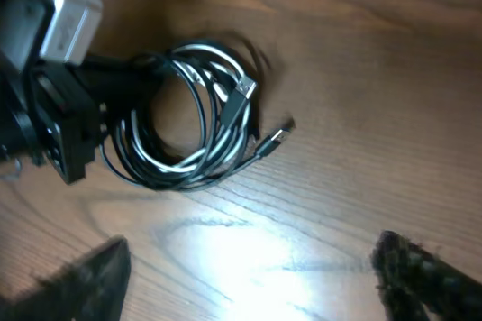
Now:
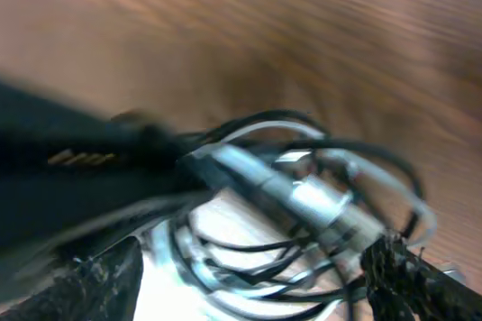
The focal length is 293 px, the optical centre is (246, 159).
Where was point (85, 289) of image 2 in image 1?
on the gripper
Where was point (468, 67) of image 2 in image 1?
out of view
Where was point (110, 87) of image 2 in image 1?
hidden
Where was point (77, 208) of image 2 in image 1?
on the gripper
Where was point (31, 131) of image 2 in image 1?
moved
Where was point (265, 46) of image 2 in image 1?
out of view
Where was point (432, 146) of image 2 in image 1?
[373, 41]
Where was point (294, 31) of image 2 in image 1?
out of view
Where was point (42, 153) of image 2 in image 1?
moved
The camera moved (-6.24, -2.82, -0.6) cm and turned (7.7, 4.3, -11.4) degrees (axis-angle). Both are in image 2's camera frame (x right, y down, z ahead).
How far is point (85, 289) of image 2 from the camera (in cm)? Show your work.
Match in image 1: it moves with the camera, so can't triangulate
Depth by eye ≈ 6.5 cm
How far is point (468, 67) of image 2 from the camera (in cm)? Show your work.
Match in image 1: out of view, so can't triangulate
Depth by eye ≈ 23.9 cm
